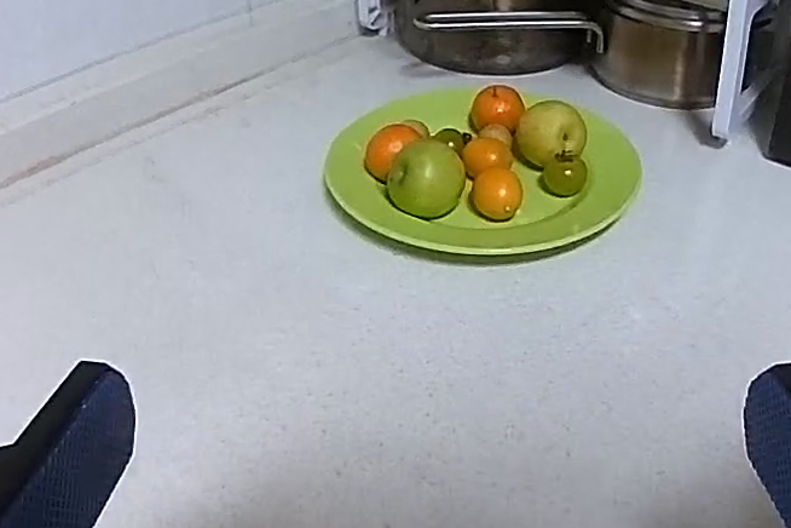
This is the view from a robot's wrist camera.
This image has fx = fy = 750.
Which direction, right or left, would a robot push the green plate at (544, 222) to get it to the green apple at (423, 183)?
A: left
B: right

A: left

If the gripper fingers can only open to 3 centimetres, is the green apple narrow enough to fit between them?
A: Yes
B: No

B: No

